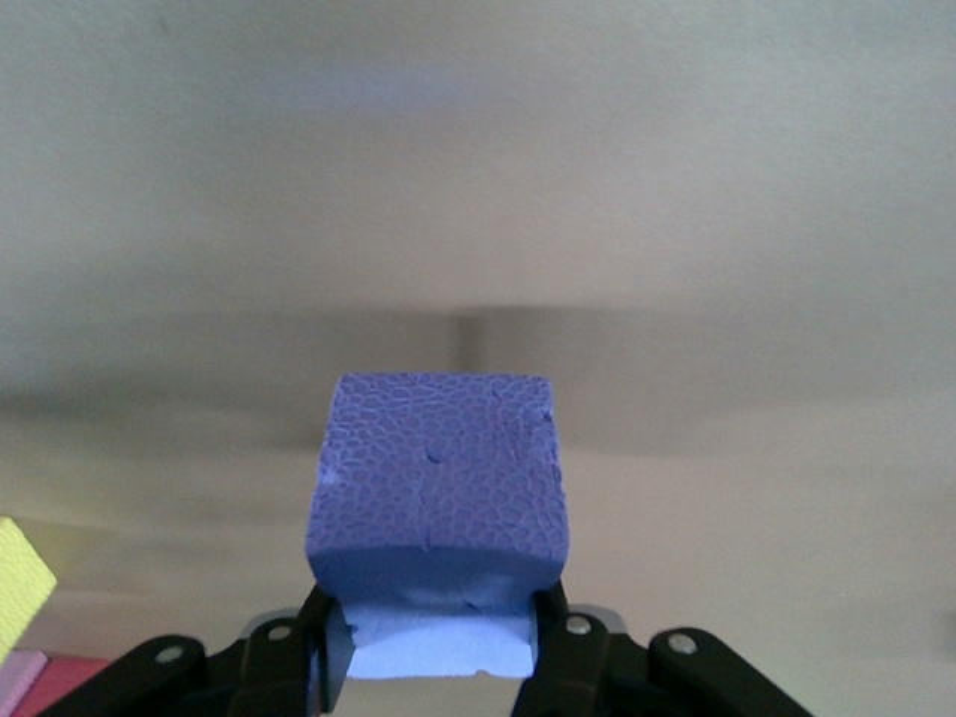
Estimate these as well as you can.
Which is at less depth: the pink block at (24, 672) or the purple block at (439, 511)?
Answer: the purple block
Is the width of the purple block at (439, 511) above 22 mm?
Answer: yep
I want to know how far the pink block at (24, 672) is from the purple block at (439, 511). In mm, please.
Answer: ~404 mm
